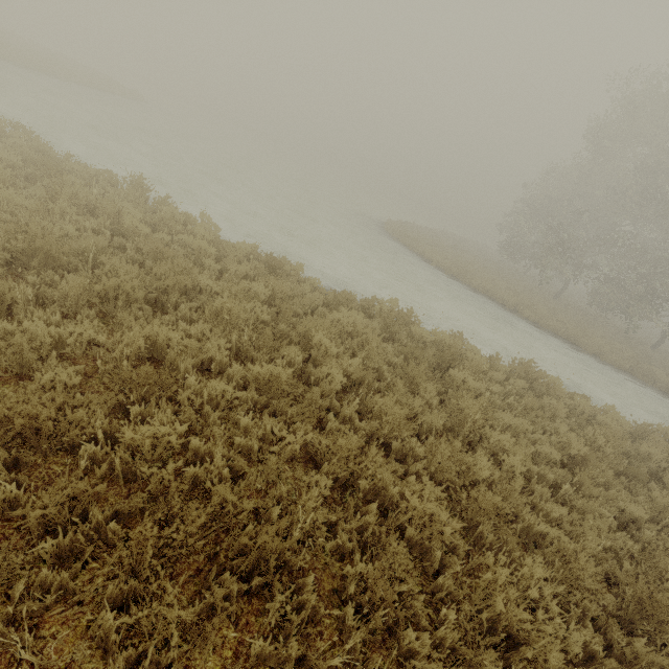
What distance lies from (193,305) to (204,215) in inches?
189

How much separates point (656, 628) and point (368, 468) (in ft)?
11.9

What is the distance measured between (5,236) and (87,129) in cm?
1576

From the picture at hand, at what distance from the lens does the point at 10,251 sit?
4.89m

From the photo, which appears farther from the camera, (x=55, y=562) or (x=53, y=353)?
(x=53, y=353)

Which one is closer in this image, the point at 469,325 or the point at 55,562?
the point at 55,562

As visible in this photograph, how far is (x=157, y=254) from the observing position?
6.83 meters

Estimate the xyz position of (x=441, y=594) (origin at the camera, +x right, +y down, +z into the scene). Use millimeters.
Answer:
(1084, 2628, 3385)

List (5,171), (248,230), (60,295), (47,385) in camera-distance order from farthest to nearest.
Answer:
(248,230) > (5,171) > (60,295) > (47,385)

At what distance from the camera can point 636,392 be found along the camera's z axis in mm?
14648

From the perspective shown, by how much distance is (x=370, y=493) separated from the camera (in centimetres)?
416

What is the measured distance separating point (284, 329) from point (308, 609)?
442 centimetres

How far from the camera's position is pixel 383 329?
8383 mm

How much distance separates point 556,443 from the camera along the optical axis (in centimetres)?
682

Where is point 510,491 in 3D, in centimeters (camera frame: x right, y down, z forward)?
(256, 229, 486)

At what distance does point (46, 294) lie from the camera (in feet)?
15.4

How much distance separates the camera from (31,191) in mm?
6922

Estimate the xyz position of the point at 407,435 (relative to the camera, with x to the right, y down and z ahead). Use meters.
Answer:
(1.11, 1.54, 5.11)

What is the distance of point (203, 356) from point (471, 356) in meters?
6.48

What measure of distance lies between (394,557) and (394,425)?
1.77 m

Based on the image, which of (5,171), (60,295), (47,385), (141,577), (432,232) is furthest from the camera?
(432,232)

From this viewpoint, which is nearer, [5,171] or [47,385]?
[47,385]
